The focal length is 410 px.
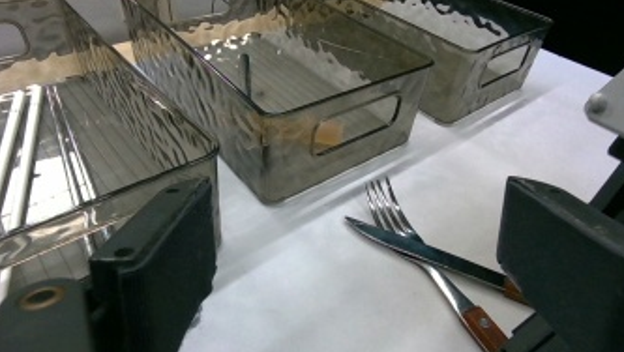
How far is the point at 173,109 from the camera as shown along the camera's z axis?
0.237 meters

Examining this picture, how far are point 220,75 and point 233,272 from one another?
0.407 feet

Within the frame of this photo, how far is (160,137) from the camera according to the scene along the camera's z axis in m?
0.274

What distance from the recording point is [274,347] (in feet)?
0.694

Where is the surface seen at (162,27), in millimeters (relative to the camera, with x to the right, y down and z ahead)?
(-116, -115, 317)

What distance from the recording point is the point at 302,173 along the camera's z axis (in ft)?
0.929

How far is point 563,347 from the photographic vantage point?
0.159 m

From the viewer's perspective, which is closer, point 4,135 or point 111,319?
point 111,319

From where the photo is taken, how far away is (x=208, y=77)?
279 mm

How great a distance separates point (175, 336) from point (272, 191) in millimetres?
203

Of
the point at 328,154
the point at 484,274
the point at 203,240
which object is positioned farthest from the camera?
the point at 328,154

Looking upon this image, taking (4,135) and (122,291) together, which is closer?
(122,291)

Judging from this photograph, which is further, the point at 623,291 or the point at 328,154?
the point at 328,154

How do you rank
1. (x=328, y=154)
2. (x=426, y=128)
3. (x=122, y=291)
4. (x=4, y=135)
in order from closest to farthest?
1. (x=122, y=291)
2. (x=328, y=154)
3. (x=4, y=135)
4. (x=426, y=128)

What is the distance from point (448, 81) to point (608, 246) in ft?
1.031

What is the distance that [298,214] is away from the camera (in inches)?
11.15

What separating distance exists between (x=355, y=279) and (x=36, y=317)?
0.667 feet

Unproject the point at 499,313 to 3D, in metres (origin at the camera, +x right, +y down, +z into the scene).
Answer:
(0.110, 0.081, 0.234)

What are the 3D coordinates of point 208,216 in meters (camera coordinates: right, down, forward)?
(-0.022, 0.009, 0.090)

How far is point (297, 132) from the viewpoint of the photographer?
0.829 feet

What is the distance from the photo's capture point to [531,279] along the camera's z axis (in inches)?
3.34

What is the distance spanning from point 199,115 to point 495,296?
246 millimetres

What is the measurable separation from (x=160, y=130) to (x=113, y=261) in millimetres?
219
